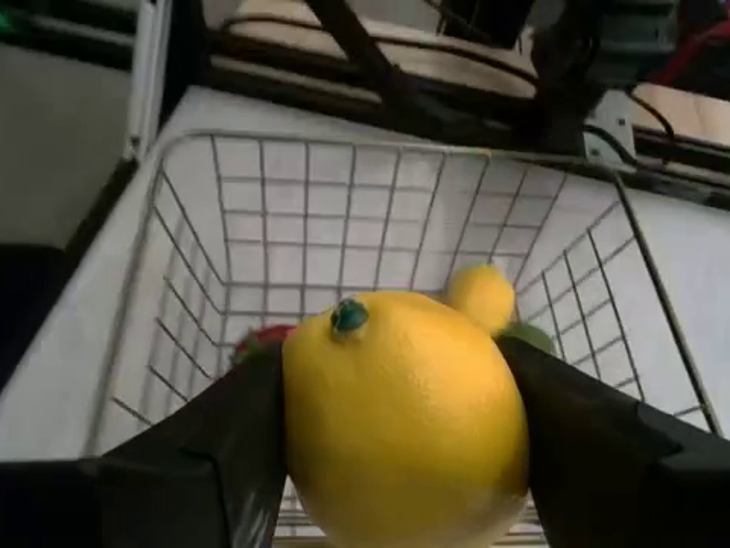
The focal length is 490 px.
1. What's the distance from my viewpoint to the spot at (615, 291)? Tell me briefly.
Maybe 45.4 centimetres.
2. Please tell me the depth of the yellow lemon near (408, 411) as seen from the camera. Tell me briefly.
About 7.8 centimetres from the camera.
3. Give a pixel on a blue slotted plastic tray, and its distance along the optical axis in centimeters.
I can't find the blue slotted plastic tray in this picture.
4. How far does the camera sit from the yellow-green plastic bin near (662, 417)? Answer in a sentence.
I can't find the yellow-green plastic bin in this picture.
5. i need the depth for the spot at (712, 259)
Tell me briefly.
Roughly 49.2 centimetres.
